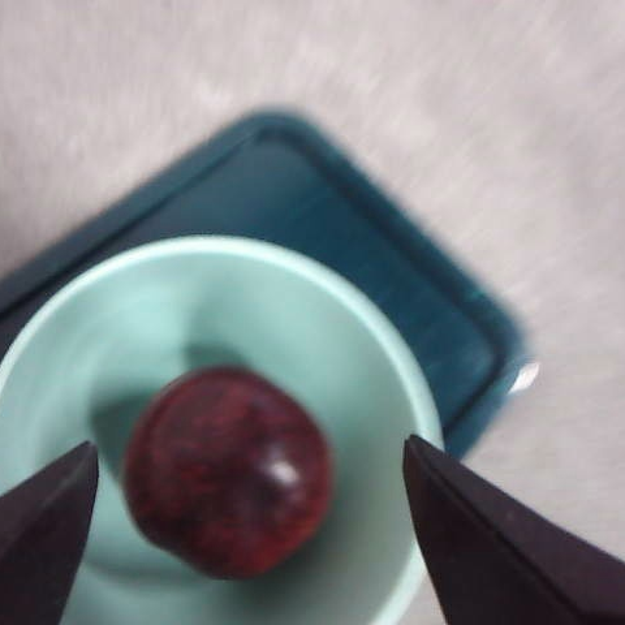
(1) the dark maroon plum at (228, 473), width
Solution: roughly 5.7 cm
